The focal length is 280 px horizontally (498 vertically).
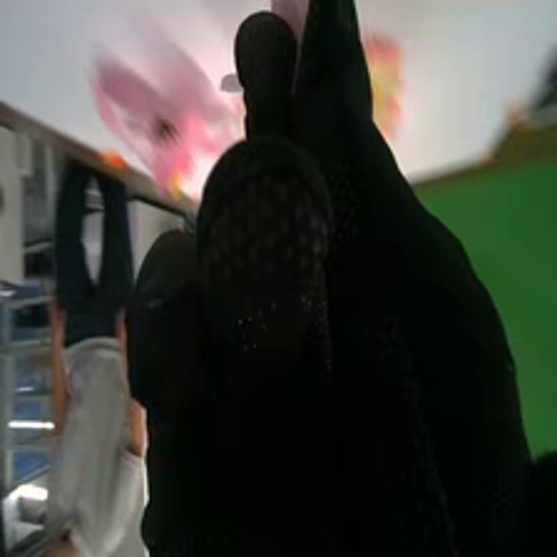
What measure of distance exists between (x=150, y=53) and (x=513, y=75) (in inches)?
8.92

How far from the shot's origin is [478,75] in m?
0.183

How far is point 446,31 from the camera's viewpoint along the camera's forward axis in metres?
0.149

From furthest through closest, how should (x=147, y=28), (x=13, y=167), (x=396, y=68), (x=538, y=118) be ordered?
1. (x=13, y=167)
2. (x=538, y=118)
3. (x=396, y=68)
4. (x=147, y=28)

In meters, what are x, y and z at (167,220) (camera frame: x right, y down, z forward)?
(-1.257, -0.353, 3.108)

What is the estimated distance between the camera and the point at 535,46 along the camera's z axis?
6.52 inches

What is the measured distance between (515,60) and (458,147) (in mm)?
100

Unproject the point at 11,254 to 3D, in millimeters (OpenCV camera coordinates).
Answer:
(-1532, -70, 1582)

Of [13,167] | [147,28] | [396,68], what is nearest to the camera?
[147,28]

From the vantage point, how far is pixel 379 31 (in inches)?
5.70

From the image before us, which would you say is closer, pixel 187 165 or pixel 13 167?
pixel 187 165

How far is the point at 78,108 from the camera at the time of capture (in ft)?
0.551

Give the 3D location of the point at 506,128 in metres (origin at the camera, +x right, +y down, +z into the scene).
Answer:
(0.200, -0.075, 0.248)

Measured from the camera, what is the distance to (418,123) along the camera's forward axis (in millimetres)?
225

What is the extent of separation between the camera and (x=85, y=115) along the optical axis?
0.175 metres

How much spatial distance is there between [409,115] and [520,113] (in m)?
0.099

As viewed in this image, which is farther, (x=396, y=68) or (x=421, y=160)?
(x=421, y=160)

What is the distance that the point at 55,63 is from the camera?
0.141 meters

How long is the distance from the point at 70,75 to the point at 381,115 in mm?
177

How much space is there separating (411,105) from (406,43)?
0.056m

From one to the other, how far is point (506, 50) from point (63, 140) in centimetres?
28.2

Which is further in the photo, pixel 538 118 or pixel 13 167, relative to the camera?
pixel 13 167

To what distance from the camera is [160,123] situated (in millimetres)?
178
